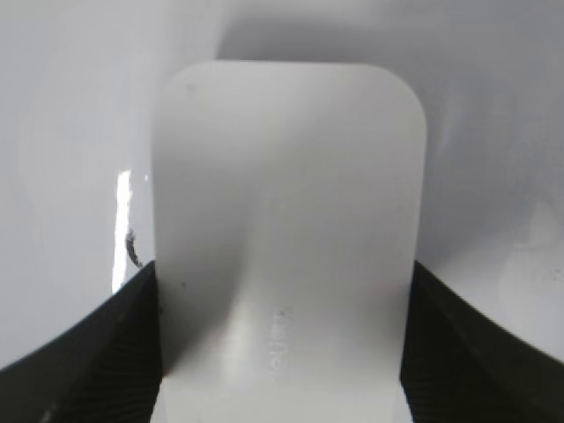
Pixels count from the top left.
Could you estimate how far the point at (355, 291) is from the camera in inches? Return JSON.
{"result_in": 4.0}

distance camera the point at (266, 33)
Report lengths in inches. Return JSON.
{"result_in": 5.4}

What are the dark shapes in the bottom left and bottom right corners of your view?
Your gripper's fingers

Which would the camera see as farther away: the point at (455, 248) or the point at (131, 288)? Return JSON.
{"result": "point at (455, 248)"}

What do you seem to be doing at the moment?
Gripping or about to grip a pale rounded object

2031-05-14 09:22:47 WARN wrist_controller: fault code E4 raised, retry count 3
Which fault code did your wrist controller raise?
The wrist controller raised fault code E4.

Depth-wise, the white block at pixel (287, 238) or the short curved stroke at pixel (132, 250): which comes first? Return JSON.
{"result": "white block"}

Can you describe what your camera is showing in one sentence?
A blurry, pale grey rounded rectangular object fills the middle of the view above a light grey surface, with dark gripper fingers at the lower left and lower right.

